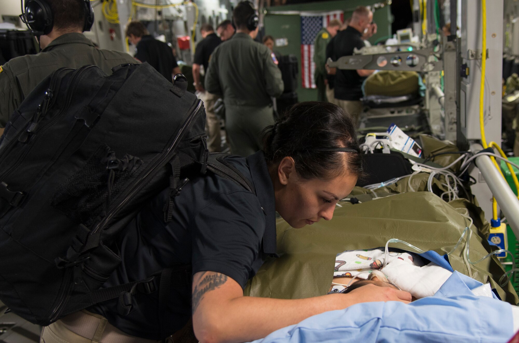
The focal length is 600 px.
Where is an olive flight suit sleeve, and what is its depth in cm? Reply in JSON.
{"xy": [272, 74], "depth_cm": 430.3}
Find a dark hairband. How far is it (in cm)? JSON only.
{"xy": [336, 149], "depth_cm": 160.5}
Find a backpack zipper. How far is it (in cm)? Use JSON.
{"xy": [150, 171], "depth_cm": 151.2}
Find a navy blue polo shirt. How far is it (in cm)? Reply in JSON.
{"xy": [194, 241], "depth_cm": 147.4}
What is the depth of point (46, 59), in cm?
235.0
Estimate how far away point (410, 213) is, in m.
2.132
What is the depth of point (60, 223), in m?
1.513
